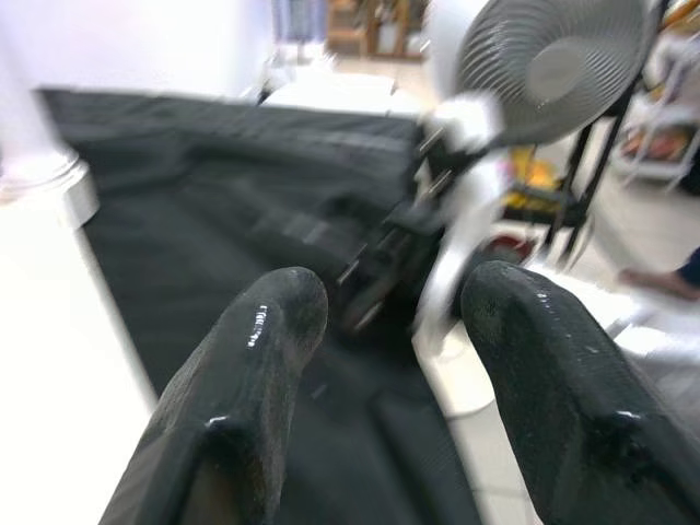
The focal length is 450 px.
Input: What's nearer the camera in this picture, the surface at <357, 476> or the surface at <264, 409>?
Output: The surface at <264, 409>
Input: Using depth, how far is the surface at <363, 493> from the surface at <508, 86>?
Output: 45.3 cm
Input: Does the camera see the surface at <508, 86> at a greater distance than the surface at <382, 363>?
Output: Yes
